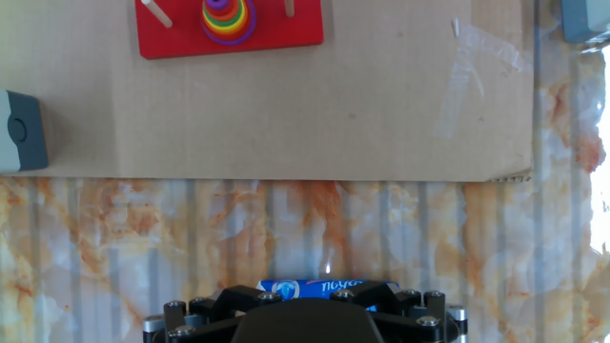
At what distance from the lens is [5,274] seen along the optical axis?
17.40 inches

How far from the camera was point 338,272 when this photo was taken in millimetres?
444

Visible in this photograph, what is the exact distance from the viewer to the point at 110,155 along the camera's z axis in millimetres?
433

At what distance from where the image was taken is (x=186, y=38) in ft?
1.370

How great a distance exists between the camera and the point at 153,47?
1.370 ft

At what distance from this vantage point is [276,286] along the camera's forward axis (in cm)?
43.1

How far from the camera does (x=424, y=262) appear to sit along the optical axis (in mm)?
445

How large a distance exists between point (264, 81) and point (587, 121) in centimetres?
33.5

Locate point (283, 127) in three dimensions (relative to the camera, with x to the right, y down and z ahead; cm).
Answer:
(-2.5, -5.1, 43.3)

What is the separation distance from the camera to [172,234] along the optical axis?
0.442 meters

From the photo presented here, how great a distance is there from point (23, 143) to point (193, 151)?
0.496 feet

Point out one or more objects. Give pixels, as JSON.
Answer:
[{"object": "tiny purple Hanoi block", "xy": [217, 4]}]

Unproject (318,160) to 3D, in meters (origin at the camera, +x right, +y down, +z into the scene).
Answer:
(0.010, -0.017, 0.435)

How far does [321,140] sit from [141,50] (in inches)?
7.69

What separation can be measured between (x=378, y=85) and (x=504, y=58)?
129 millimetres
